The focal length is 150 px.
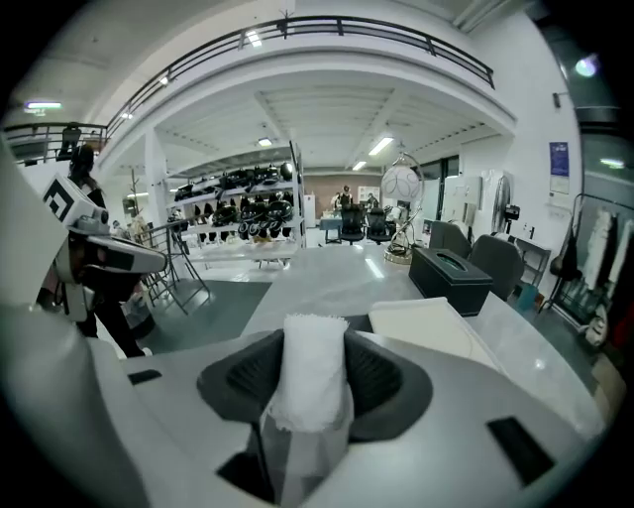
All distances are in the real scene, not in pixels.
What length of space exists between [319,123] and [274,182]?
2163 millimetres

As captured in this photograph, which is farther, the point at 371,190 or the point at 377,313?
the point at 371,190

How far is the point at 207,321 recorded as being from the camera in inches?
45.78

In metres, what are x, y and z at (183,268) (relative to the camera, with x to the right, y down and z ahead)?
(-2.121, 0.174, 1.933)

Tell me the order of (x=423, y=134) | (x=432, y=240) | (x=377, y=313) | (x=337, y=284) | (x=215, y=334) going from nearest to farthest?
(x=377, y=313) → (x=337, y=284) → (x=215, y=334) → (x=432, y=240) → (x=423, y=134)

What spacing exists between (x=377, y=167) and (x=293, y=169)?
4643 millimetres

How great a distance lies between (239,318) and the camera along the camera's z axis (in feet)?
4.04

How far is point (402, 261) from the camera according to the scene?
0.52 m

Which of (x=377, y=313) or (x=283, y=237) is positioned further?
(x=283, y=237)

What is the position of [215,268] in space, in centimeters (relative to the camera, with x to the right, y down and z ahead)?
(-189.3, 20.4, 250.0)

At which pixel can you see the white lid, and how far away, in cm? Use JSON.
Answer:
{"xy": [423, 326], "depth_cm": 16.3}

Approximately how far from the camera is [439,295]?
0.855 ft

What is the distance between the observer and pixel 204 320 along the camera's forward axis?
117.0cm

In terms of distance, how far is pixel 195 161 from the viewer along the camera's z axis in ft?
10.28

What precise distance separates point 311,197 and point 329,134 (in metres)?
2.40

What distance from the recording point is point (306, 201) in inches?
204.22

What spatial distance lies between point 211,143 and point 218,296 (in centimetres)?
337.6

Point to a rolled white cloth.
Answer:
(309,392)

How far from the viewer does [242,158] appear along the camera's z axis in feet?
4.84
